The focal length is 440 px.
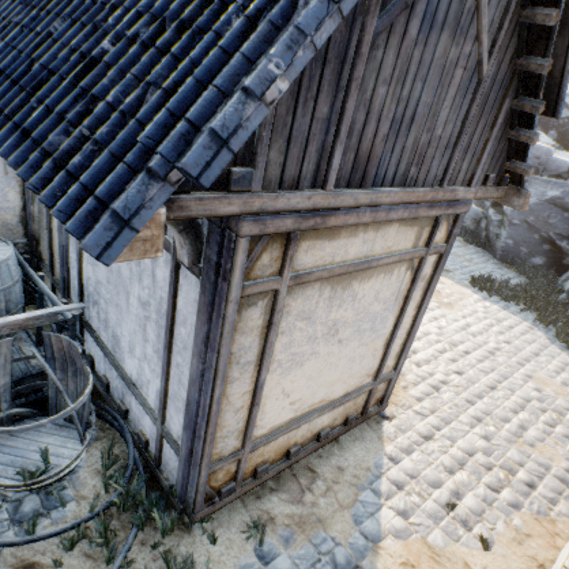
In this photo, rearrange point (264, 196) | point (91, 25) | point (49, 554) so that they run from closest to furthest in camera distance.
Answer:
point (264, 196)
point (91, 25)
point (49, 554)

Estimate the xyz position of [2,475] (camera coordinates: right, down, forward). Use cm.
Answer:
(-256, 175, 409)

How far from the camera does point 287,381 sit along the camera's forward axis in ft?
13.0

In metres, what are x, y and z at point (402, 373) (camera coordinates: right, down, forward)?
(1.87, 1.41, 6.70)

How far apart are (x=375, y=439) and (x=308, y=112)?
13.6ft

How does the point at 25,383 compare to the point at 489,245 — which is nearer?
the point at 25,383

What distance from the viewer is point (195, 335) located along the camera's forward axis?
3.25 meters

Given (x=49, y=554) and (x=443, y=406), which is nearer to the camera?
(x=49, y=554)

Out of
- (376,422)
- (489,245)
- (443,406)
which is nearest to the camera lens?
(376,422)

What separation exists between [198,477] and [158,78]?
10.1 feet

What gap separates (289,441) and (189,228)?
2714 millimetres

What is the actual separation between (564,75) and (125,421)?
17.8 feet

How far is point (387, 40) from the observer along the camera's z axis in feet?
9.17

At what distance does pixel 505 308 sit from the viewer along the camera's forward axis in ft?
32.0

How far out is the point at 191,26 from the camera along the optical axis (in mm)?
2469

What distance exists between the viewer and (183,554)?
12.3ft

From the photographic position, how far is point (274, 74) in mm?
1876

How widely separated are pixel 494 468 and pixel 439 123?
4.27 metres

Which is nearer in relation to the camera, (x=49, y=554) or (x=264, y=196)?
(x=264, y=196)

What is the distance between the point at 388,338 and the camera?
195 inches

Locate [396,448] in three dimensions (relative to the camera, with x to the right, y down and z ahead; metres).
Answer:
(1.41, 2.05, 5.28)

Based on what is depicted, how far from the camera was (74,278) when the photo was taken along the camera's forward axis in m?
5.33

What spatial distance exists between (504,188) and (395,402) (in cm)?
316
